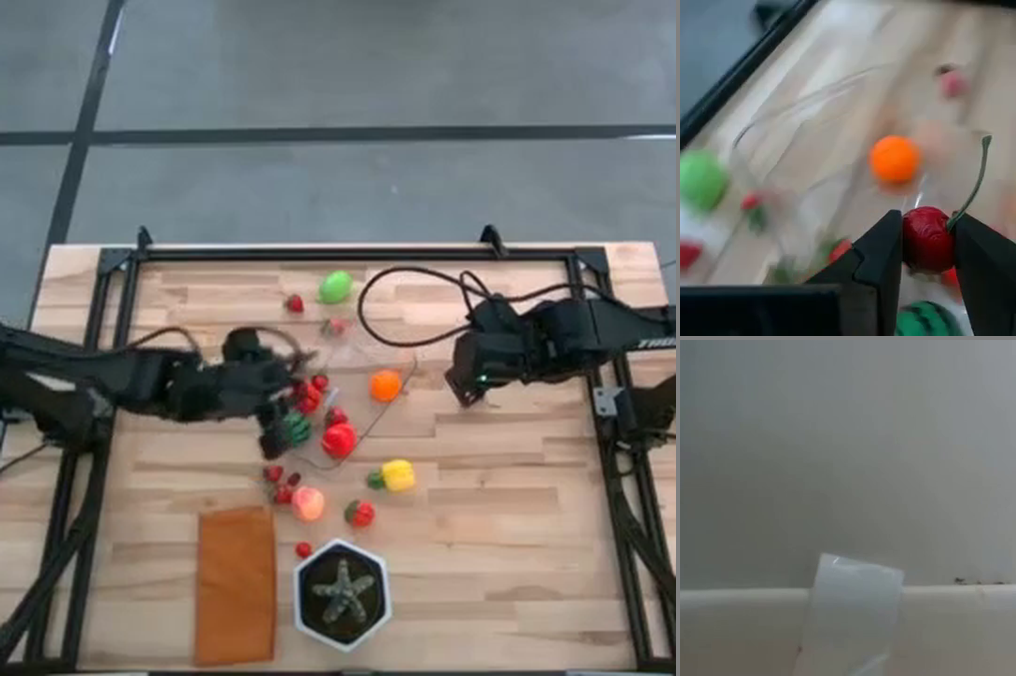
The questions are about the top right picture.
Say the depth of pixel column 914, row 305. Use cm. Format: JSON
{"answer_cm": 22.1}
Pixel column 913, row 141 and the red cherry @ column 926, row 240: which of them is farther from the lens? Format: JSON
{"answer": "pixel column 913, row 141"}
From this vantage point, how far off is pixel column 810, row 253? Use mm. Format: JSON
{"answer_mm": 312}
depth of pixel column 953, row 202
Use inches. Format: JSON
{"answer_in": 12.1}
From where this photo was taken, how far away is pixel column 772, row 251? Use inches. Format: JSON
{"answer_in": 12.7}
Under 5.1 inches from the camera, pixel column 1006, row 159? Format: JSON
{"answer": false}
